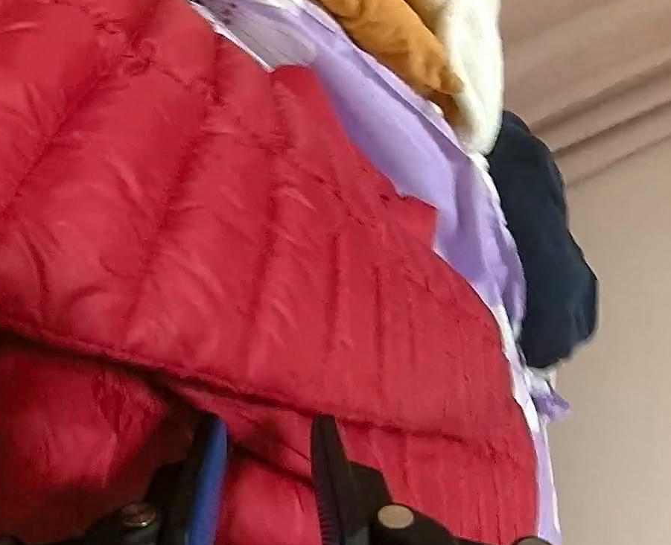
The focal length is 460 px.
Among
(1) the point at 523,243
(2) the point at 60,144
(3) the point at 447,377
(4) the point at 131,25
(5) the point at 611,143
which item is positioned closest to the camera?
(2) the point at 60,144

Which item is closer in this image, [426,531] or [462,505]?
[426,531]

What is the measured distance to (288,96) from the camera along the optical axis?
24.0 cm

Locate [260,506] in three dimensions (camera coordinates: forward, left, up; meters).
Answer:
(0.131, 0.023, -0.074)

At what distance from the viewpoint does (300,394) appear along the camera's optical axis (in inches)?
5.46

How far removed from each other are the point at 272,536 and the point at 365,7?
37.1cm

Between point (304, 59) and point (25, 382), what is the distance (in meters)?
0.31

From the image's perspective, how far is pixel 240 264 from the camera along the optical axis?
131 millimetres

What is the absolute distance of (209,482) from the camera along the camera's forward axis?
8.5 cm

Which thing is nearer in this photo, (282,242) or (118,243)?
(118,243)

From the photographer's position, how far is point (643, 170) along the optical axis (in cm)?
132.3

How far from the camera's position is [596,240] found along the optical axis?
52.59 inches

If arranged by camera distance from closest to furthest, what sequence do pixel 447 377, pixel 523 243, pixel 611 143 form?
pixel 447 377, pixel 523 243, pixel 611 143

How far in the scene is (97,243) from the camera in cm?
9.2

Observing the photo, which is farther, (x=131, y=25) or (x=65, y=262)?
(x=131, y=25)

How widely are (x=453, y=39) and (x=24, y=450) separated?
45.5cm

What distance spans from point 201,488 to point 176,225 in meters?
0.07

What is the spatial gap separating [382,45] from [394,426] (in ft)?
1.03

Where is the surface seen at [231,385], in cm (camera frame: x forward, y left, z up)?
(11.9, 2.8, -3.1)

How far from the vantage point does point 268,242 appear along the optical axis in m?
0.15

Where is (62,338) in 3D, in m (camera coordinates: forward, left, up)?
(0.085, 0.058, -0.013)

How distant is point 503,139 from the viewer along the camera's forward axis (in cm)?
55.3

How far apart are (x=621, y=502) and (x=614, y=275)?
0.67 metres
